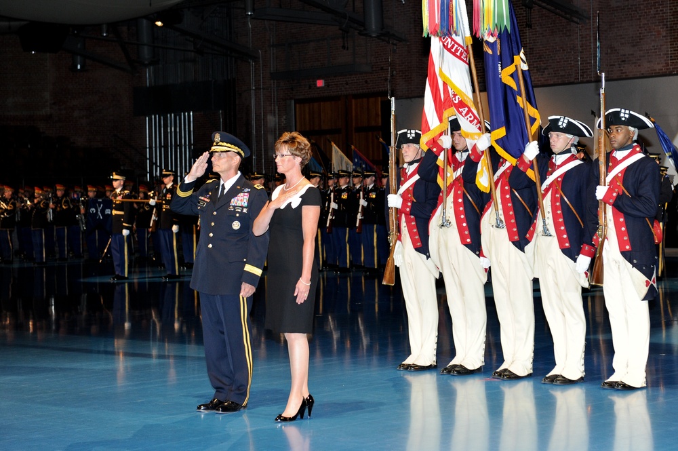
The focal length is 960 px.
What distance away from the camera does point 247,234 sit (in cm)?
576

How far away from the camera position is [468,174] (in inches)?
273

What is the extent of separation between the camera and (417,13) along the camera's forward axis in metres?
23.0

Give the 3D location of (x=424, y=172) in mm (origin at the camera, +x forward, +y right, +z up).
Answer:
(6973, 623, 384)

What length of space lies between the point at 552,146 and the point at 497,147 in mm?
424

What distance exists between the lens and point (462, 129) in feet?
23.0

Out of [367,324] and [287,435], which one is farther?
[367,324]

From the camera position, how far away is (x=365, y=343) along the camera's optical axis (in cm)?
838

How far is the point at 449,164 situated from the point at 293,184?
2009mm

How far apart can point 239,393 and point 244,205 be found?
3.72 feet

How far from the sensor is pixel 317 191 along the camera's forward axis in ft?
17.9

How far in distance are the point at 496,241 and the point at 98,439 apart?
3052 mm

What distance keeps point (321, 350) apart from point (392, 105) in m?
2.12

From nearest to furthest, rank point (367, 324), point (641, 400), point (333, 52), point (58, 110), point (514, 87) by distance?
point (641, 400) → point (514, 87) → point (367, 324) → point (333, 52) → point (58, 110)

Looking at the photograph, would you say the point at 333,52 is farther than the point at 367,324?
Yes

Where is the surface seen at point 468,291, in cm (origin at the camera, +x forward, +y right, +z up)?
(697, 94, -48)

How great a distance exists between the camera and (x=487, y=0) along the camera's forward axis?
22.8 ft

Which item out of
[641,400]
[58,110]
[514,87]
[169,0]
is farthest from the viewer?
[58,110]

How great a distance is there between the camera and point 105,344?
8.70 m

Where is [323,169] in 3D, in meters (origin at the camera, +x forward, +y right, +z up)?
(19.73, -0.31, 1.14)

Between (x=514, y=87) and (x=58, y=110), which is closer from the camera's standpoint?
(x=514, y=87)

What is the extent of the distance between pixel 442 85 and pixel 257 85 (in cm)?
1852

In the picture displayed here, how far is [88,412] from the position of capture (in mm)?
5859
